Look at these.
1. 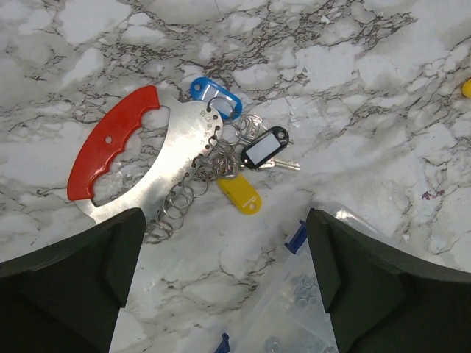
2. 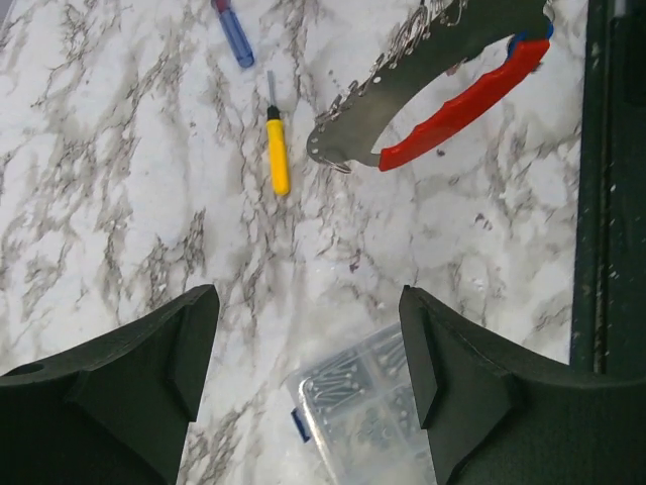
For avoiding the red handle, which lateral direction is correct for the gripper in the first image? right
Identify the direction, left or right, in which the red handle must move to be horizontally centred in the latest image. left
